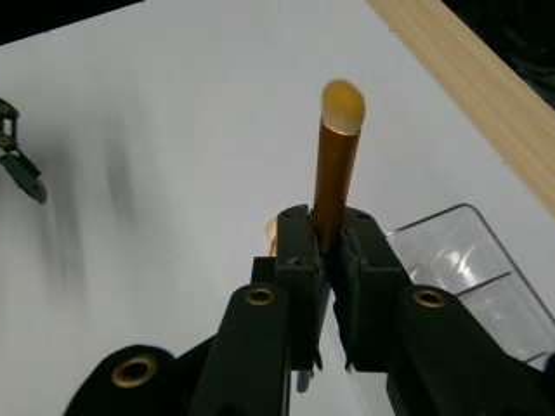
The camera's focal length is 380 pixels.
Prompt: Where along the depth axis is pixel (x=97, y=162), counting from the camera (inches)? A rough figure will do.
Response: 15 in

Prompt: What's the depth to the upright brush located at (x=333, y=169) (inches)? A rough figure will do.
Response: 3 in

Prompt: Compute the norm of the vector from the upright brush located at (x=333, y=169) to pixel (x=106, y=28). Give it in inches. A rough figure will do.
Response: 19 in

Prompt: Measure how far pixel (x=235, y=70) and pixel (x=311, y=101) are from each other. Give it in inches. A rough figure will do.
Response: 4 in

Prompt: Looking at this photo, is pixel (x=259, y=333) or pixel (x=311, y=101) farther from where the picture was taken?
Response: pixel (x=311, y=101)

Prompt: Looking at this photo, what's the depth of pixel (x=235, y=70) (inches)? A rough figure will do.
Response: 16 in

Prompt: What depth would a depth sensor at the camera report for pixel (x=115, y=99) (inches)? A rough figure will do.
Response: 16 in

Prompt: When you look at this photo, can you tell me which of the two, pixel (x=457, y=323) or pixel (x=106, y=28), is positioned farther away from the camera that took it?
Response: pixel (x=106, y=28)

